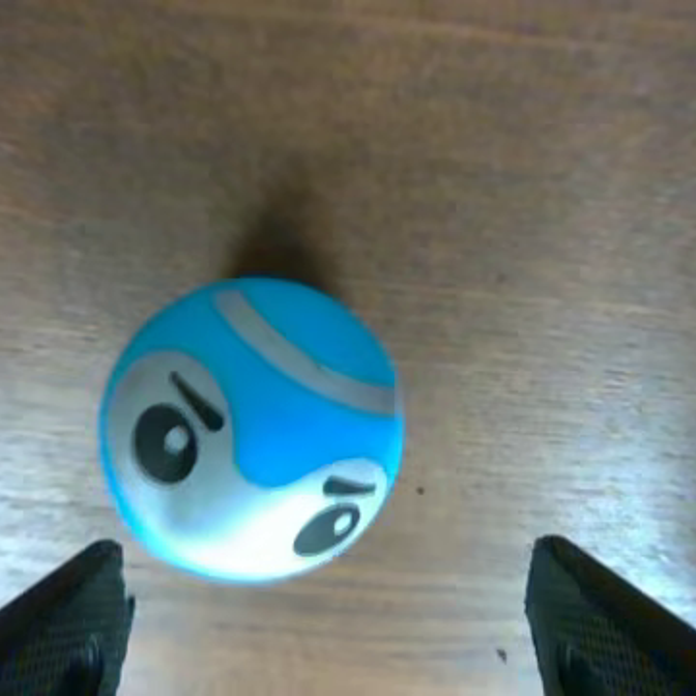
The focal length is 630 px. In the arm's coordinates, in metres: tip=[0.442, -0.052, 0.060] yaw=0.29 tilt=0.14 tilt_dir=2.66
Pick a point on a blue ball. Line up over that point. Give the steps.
Blue ball: at (252, 434)
Spot straight below the gripper: (337, 525)
Error right in the picture ~ -0.014 m
Error up in the picture ~ 0.017 m
Picture right, in the arm's axes = (cos(yaw), sin(yaw)) = (cos(0.29), sin(0.29)) = (0.958, 0.286)
Picture up, in the arm's axes = (-sin(yaw), cos(yaw)) = (-0.286, 0.958)
Move = error right * picture right + error up * picture up = -0.014 * (0.958, 0.286) + 0.017 * (-0.286, 0.958) = (-0.018, 0.012) m
Target = tip + move = (0.442, -0.052) + (-0.018, 0.012) = (0.424, -0.040) m
Distance to move = sqrt((-0.018)**2 + 0.012**2) = 0.022 m
Lined up before moving (within 0.02 m)? 0.022 >= 0.02, so no
